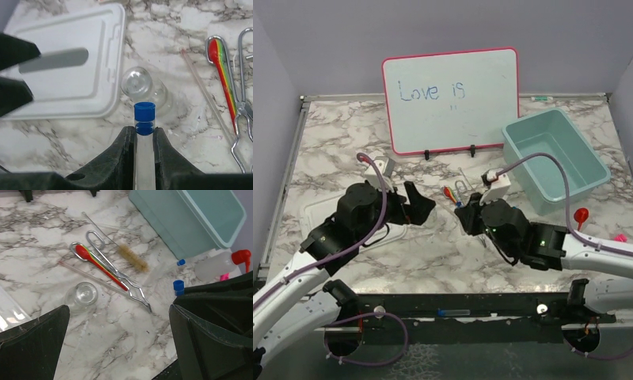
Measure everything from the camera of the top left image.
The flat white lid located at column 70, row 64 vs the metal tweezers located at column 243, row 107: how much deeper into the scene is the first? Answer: about 0.156 metres
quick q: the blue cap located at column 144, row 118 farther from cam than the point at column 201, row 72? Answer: nope
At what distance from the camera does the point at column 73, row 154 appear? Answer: about 0.391 metres
